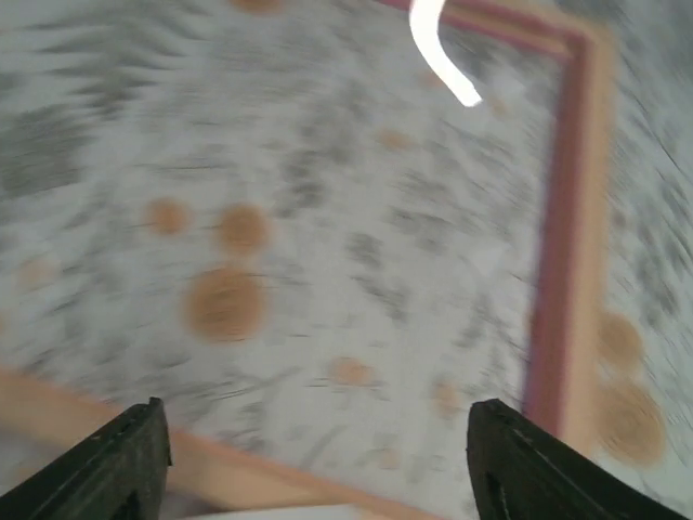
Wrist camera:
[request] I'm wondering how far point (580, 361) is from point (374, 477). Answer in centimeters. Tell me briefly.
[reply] Straight-line distance, point (374, 477) to point (580, 361): 12 centimetres.
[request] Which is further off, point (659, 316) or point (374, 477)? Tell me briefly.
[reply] Of point (659, 316) and point (374, 477), the more distant from the viewpoint is point (659, 316).
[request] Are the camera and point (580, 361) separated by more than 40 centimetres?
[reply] No.
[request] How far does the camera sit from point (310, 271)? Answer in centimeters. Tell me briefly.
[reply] Measured from the camera, point (310, 271) is 24 centimetres away.
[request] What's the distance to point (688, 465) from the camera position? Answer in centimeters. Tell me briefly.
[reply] From the viewpoint of this photo, point (688, 465) is 24 centimetres away.
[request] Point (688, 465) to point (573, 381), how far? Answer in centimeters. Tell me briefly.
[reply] The distance from point (688, 465) to point (573, 381) is 7 centimetres.
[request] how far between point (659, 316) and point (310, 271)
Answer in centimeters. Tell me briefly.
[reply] Measured in 3D, the distance from point (659, 316) to point (310, 271) is 19 centimetres.
